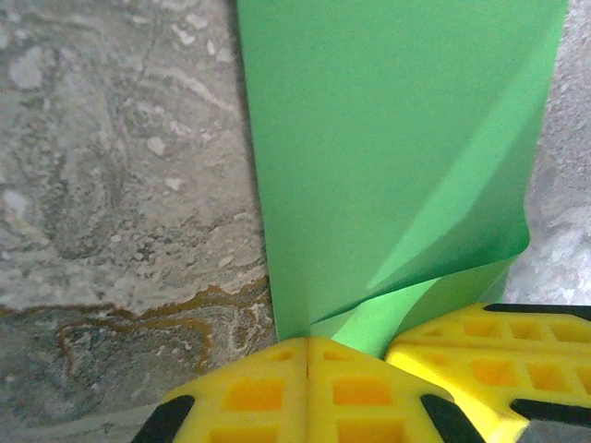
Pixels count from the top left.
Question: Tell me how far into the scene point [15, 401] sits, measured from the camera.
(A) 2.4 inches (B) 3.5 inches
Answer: A

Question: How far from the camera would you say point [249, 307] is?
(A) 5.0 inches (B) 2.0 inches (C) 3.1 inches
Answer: C

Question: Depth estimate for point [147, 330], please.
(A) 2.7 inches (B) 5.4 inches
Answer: A

